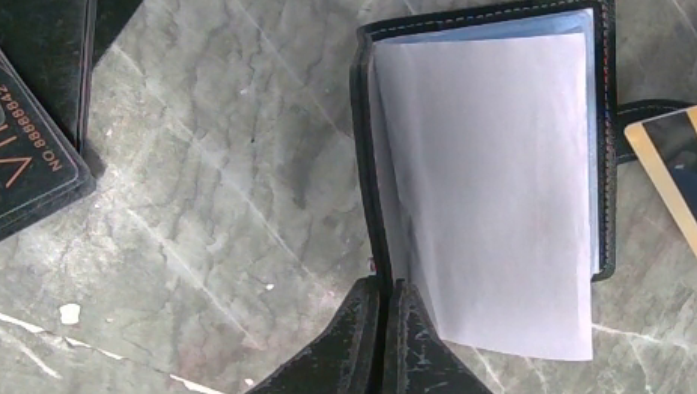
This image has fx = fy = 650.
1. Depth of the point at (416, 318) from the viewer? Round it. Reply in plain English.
Relative to the camera, the point at (416, 318) sits at a depth of 0.11 meters.
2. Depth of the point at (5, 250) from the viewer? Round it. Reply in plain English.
Relative to the camera, the point at (5, 250) sits at a depth of 0.20 meters.
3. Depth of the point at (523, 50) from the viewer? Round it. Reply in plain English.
Relative to the camera, the point at (523, 50) sits at a depth of 0.18 meters.
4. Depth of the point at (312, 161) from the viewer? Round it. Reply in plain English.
Relative to the camera, the point at (312, 161) sits at a depth of 0.21 meters.
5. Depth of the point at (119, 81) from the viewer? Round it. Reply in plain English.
Relative to the camera, the point at (119, 81) sits at a depth of 0.19 meters.
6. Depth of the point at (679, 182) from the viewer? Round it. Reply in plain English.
Relative to the camera, the point at (679, 182) sits at a depth of 0.20 meters.
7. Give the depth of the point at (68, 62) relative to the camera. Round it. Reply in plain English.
The distance between the camera and the point at (68, 62) comes out to 0.18 meters.
